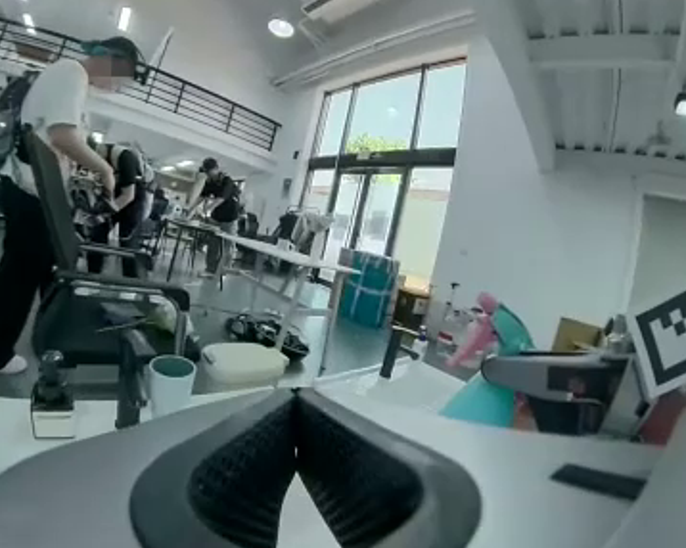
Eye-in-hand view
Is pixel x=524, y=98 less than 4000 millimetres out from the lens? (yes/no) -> yes
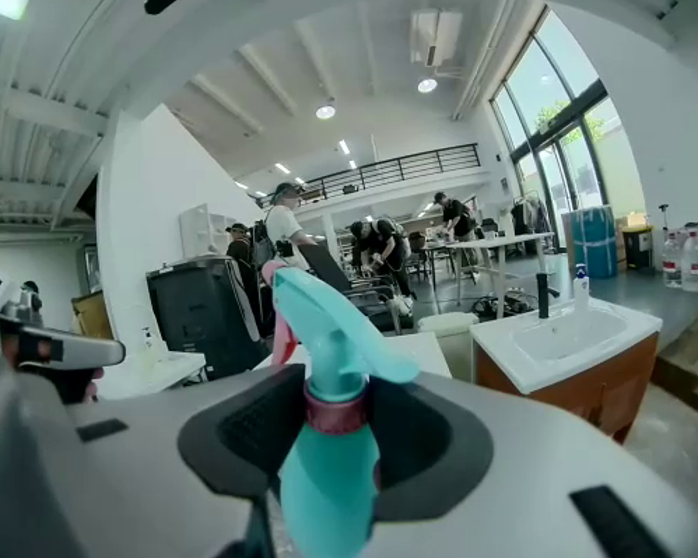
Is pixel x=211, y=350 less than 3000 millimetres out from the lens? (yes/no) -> yes
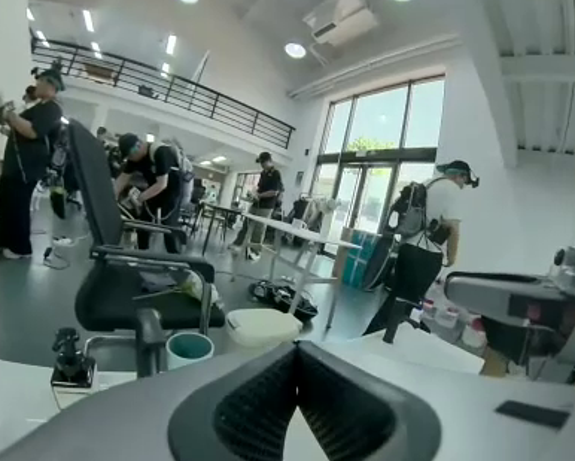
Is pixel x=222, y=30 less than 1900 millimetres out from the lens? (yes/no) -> no
